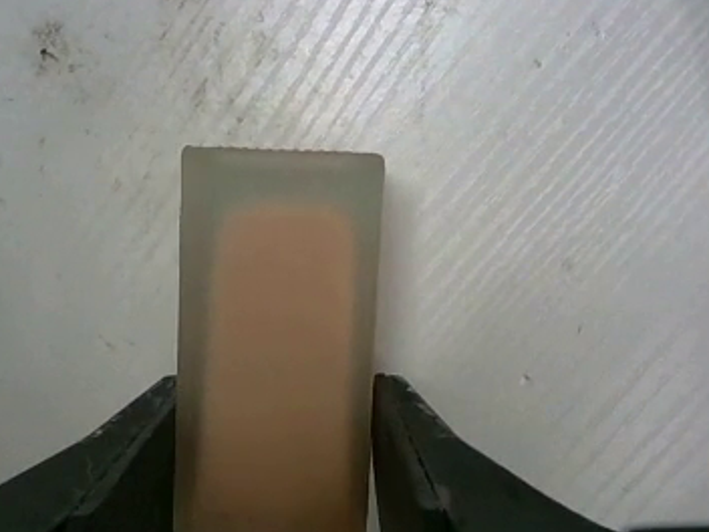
Input: Guess how far the point at (x=393, y=113) is from the lens. Answer in centimetres. Number only.
Output: 15.0
Input: Which is closer: the point at (x=79, y=468), the point at (x=303, y=59)?
Output: point at (x=79, y=468)
Input: From the camera, how far is the point at (x=206, y=373), in centimetres? Number only.
Output: 12.7
Input: How far apart, point to point, are the point at (x=323, y=365) and the point at (x=206, y=373), in centimetres? Number only.
Output: 1.9
Input: How far off is the point at (x=540, y=117) from whoever took this picture, in centimetres? Number only.
Output: 14.7
Input: Estimate the distance from the camera to the point at (x=119, y=287). Answer in centimetres. Number only.
Output: 15.7
Input: Camera-to-point at (x=323, y=365) range, in centimetres? Number only.
Output: 12.8
